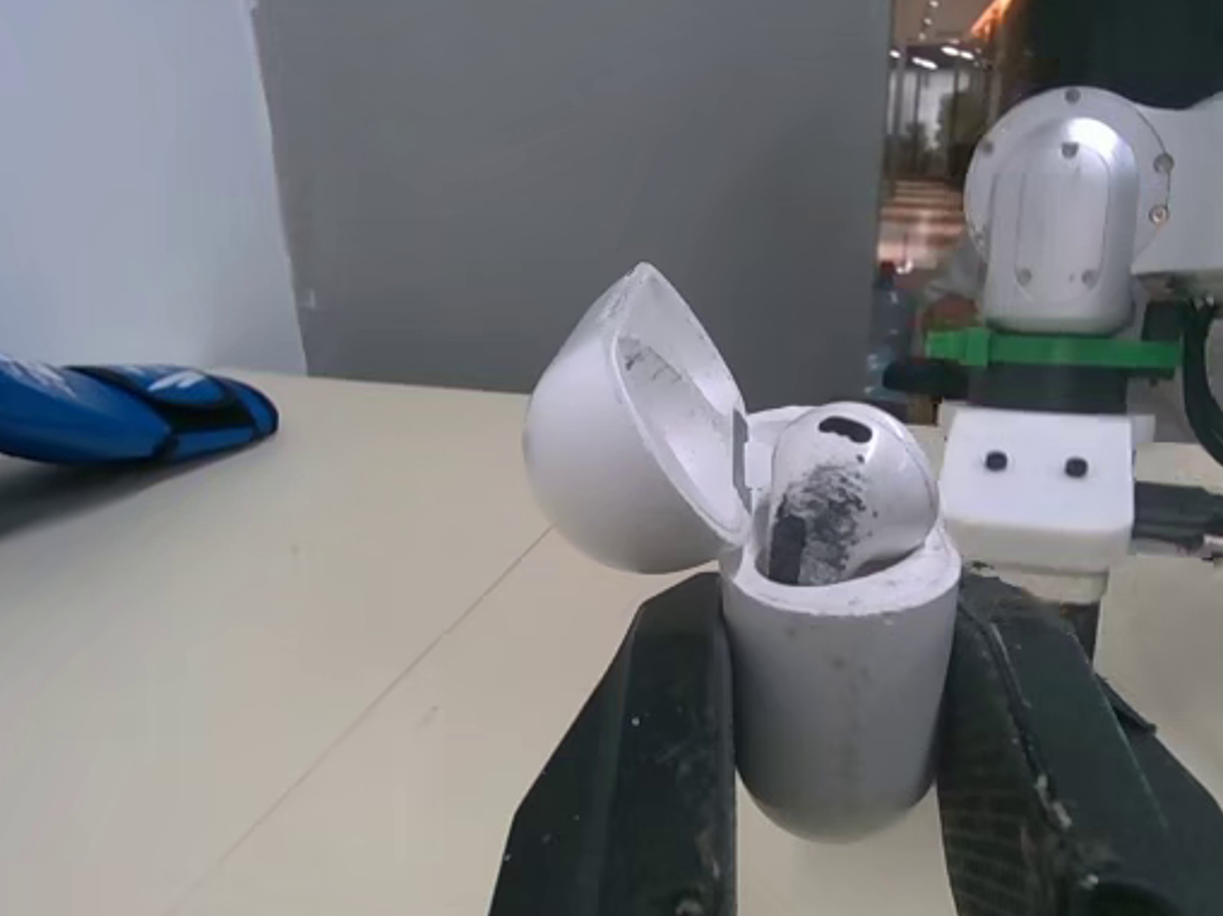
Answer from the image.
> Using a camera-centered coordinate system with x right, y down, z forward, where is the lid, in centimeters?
[-0.9, -0.8, 7.5]
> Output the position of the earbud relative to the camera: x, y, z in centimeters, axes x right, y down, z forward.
[0.8, -0.2, 7.6]
